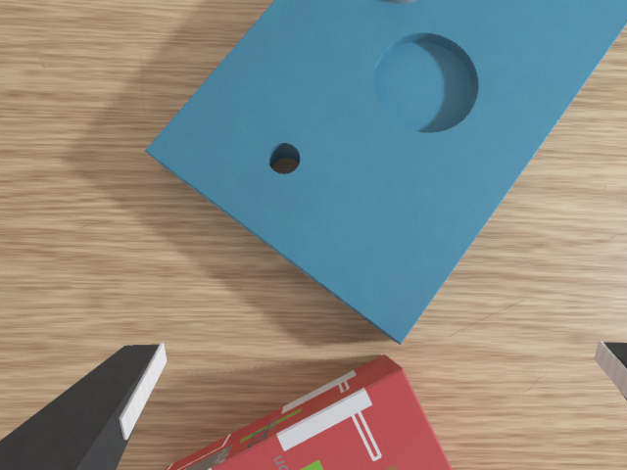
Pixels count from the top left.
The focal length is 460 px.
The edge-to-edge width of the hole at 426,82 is 5cm.
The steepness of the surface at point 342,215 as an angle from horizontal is 0 deg.
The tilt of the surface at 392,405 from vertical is 90 deg.
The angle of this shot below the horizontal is 82 deg.
